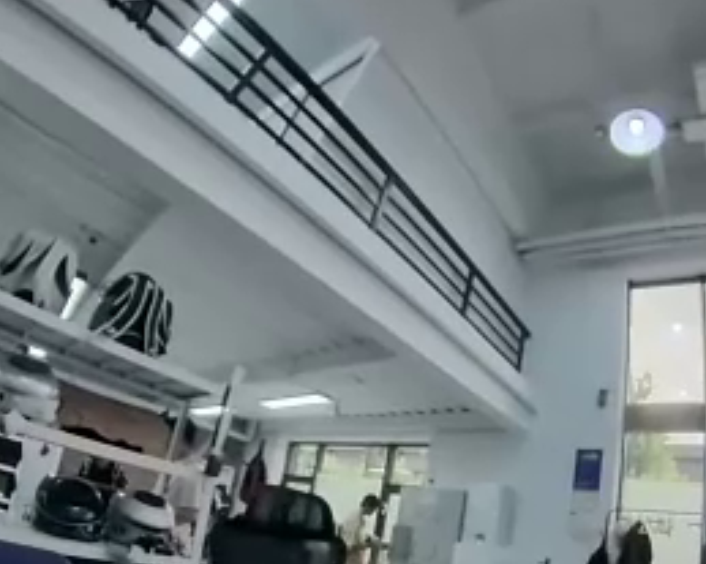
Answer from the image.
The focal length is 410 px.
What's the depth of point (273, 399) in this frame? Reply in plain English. Close to 15.6 feet.
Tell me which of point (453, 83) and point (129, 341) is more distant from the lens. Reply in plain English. Point (453, 83) is more distant.
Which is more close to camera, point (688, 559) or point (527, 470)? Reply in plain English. I'd say point (688, 559).
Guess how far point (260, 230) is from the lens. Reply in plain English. The camera is 7.8 feet from point (260, 230).
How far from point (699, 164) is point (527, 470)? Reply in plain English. Roughly 13.5 feet in a straight line.
